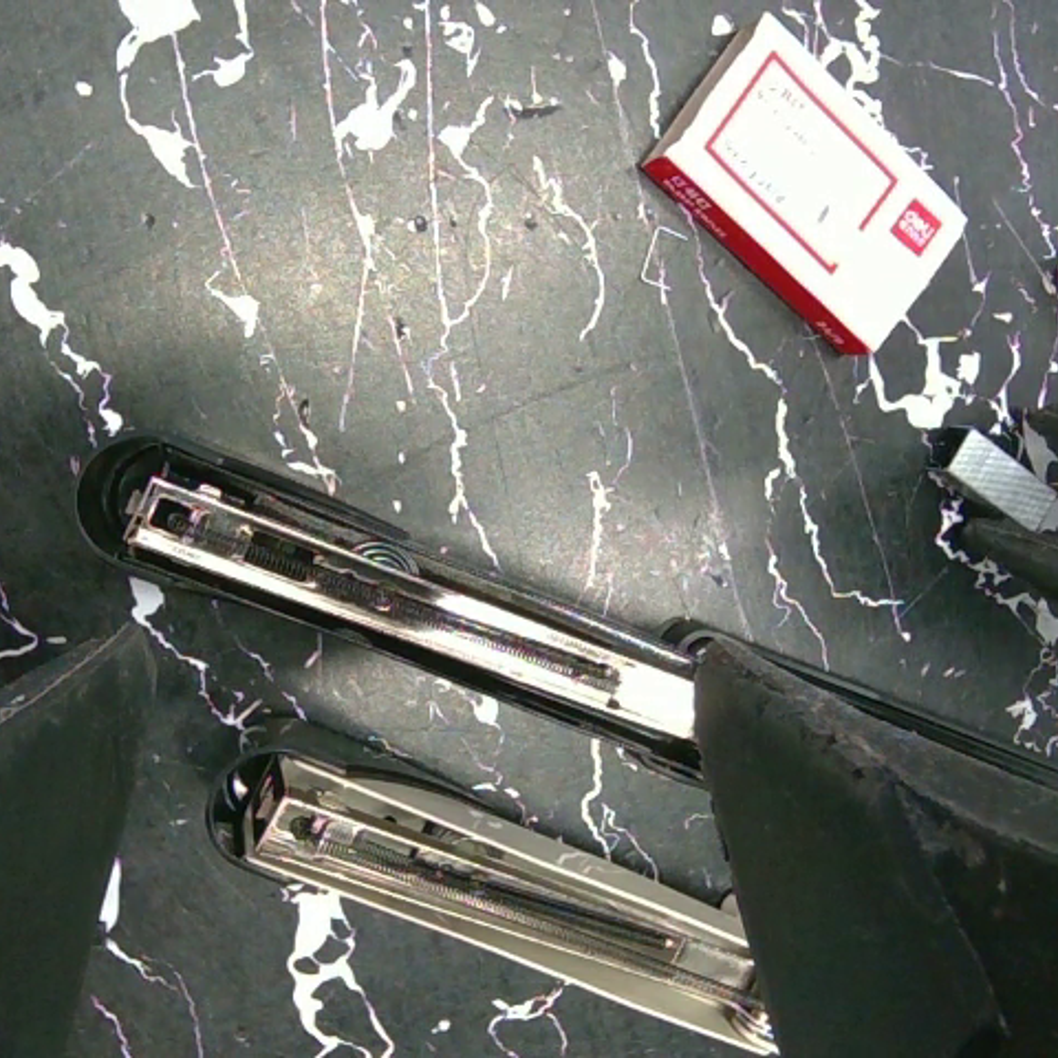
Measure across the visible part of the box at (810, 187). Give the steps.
Actual size ≈ 4.1 cm
Edges: (744, 260), (872, 121)
Size in the image = √((872 - 744)² + (260 - 121)²) = 189 px
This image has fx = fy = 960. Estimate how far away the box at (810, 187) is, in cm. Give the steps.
Distance from the camera = focal length · actual size / size in the image = 960 · 4.1 / 189 = 20.8 cm
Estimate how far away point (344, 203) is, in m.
0.198
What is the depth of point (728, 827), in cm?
13.1
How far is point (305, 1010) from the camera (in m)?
0.226
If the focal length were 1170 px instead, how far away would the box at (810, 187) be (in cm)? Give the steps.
Distance from the camera = focal length · actual size / size in the image = 1170 · 4.1 / 189 = 25.4 cm
